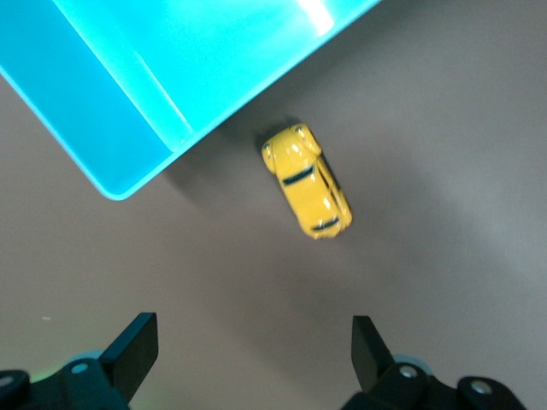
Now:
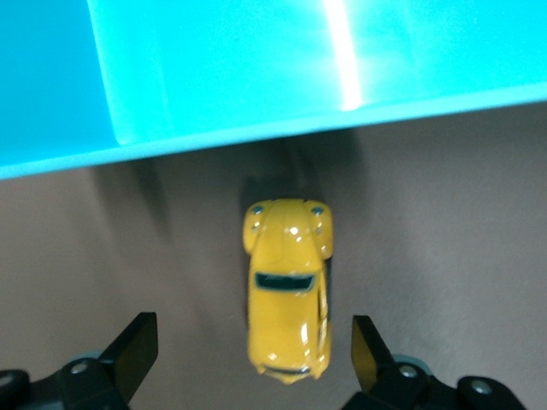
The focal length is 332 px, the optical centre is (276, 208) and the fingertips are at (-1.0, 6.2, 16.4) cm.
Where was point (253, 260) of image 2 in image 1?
[278, 175]
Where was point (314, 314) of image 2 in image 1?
[325, 187]
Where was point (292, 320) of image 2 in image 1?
[313, 195]
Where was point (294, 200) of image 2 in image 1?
[284, 130]
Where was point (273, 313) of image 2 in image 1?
[301, 196]
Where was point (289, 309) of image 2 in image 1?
[309, 189]
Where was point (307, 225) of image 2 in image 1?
[296, 139]
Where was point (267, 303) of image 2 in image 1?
[296, 192]
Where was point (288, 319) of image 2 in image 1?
[311, 196]
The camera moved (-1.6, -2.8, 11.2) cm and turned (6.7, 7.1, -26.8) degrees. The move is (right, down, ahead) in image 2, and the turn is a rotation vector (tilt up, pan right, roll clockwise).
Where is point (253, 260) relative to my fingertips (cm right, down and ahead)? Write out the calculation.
Match in image 1: (278, 175)
Lens distortion: small
Without the rotation = (278, 175) rotated by (-6.7, -7.1, 26.8) degrees = (244, 207)
Parallax in y = 207 - 260 = -53 px
Pixels from centre = 207 - 208 = -1 px
Depth = (focal length × move down - pixels from centre × move ahead) / parallax = (332 × (-2.8) - (-1) × 11.2) / (-53) = (-929.6 - (-11.2)) / (-53) = -918.4 / (-53) = 17.3 cm
Right of the camera = (x - centre x) × depth / focal length = (253 - 276) × 17.3 / 332 = -1.2 cm
Down from the camera = (y - centre y) × depth / focal length = (260 - 208) × 17.3 / 332 = 2.7 cm
From the fingertips = (right, down, depth) - fingertips = (-1.2, 2.7, 17.3) - (-1.0, 6.2, 16.4) = (-0.2, -3.5, 0.9) cm
Would closing now pinch that exact spot? no
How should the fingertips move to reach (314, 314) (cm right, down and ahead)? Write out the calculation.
Match in image 1: (325, 187)
Lens distortion: small
Without the rotation = (325, 187) rotated by (-6.7, -7.1, 26.8) degrees = (280, 239)
Parallax in y = 239 - 314 = -75 px
Pixels from centre = 239 - 208 = 31 px
Depth = (focal length × move down - pixels from centre × move ahead) / parallax = (332 × (-2.8) - 31 × 11.2) / (-75) = (-929.6 - 347.2) / (-75) = -1276.8 / (-75) = 17.0 cm
Right of the camera = (x - centre x) × depth / focal length = (314 - 276) × 17.0 / 332 = 1.9 cm
Down from the camera = (y - centre y) × depth / focal length = (314 - 208) × 17.0 / 332 = 5.4 cm
From the fingertips = (right, down, depth) - fingertips = (1.9, 5.4, 17.0) - (-1.0, 6.2, 16.4) = (2.9, -0.8, 0.6) cm
Would closing now pinch that exact spot? maybe
